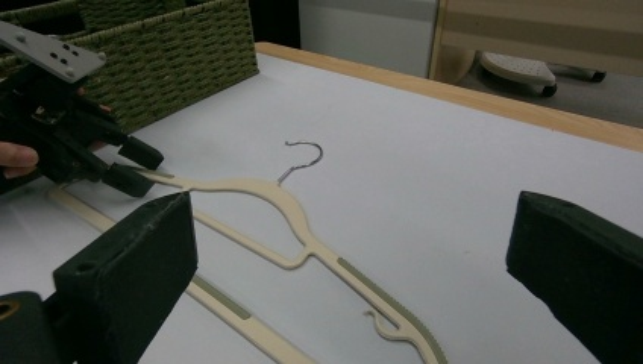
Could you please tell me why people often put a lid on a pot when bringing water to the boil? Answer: A lid keeps the heat in, so the water boils faster.
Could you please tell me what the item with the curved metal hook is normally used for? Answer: It is normally used for hanging up clothes.
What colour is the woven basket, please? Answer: The woven basket is green.
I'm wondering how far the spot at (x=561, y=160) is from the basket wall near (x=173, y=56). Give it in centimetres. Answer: 46.7 cm
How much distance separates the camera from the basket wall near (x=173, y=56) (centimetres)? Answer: 42.7 cm
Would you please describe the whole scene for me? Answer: A clothes hanger with a metal hook lies on a pale tabletop with a wooden edge, partly overlapping another similar long piece. A woven basket stands at the upper left, and a hand is partly visible near a dark mechanical device on the left. Two dark gripper fingers frame the view from either side.
